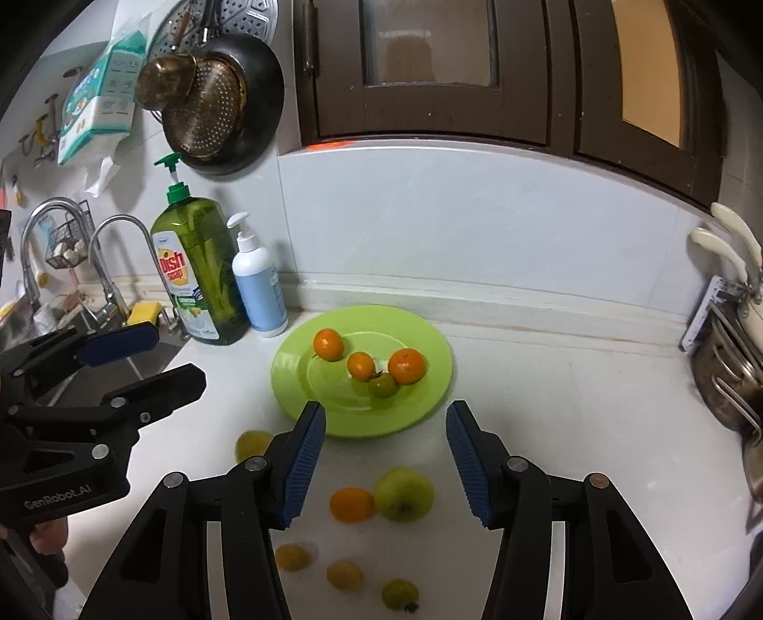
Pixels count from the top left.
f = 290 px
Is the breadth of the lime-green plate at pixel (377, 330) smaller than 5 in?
No.
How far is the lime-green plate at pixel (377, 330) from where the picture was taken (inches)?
16.4
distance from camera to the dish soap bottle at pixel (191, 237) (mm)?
305
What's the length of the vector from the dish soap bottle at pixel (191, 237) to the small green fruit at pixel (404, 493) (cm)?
37.3
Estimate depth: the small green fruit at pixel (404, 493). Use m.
0.202
